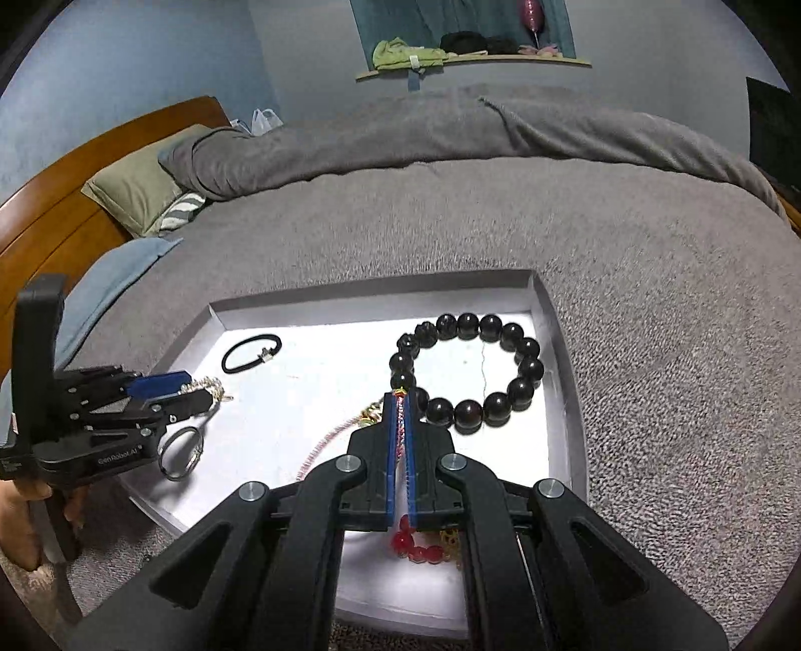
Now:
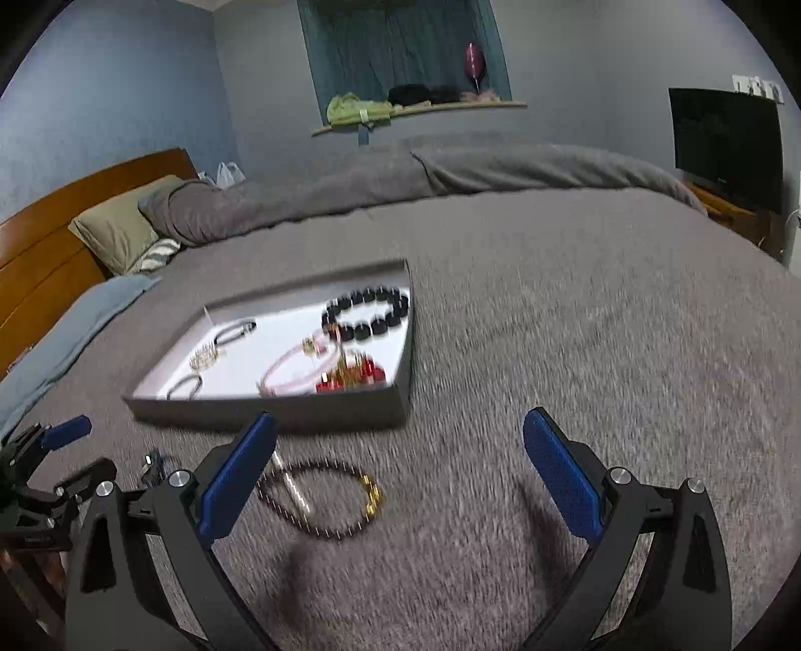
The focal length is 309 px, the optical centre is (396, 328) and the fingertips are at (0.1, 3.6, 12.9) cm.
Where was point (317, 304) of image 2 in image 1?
[379, 321]
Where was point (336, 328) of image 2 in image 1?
[420, 395]
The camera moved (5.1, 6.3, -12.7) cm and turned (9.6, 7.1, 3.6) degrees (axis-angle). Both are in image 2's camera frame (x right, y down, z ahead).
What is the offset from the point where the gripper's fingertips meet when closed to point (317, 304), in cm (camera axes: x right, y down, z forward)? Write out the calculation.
Same point in image 1: (379, 321)
Lens distortion: small
Without the rotation = (379, 321) rotated by (-9.6, -7.1, -3.6) degrees = (341, 376)
Parallax in y = 376 - 304 = 72 px
Pixels from centre = 376 - 328 = 48 px
Depth = (focal length · move down - pixels from centre · move ahead) / parallax = (309 · 6.3 - 48 · (-12.7)) / 72 = (1946.7 - (-609.6)) / 72 = 2556.3 / 72 = 35.5 cm
Right of the camera ≈ -9.3 cm
Down from the camera ≈ -2.9 cm
From the fingertips = (right, down, depth) - fingertips = (-9.3, -2.9, 35.5) - (0.1, 3.6, 12.9) = (-9.4, -6.5, 22.6) cm
Between the fingers? no
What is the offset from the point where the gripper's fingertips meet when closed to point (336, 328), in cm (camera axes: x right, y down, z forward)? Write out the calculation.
Same point in image 1: (420, 395)
Lens distortion: small
Without the rotation = (420, 395) rotated by (-9.6, -7.1, -3.6) degrees = (388, 451)
Parallax in y = 451 - 328 = 123 px
Pixels from centre = 451 - 328 = 123 px
Depth = (focal length · move down - pixels from centre · move ahead) / parallax = (309 · 6.3 - 123 · (-12.7)) / 123 = (1946.7 - (-1562.1)) / 123 = 3508.8 / 123 = 28.5 cm
Right of the camera = (x - centre x) · depth / focal length = (336 - 396) · 28.5 / 309 = -5.5 cm
Down from the camera = (y - centre y) · depth / focal length = (328 - 328) · 28.5 / 309 = 0.0 cm
From the fingertips = (right, down, depth) - fingertips = (-5.5, 0.0, 28.5) - (0.1, 3.6, 12.9) = (-5.6, -3.6, 15.6) cm
Between the fingers? no
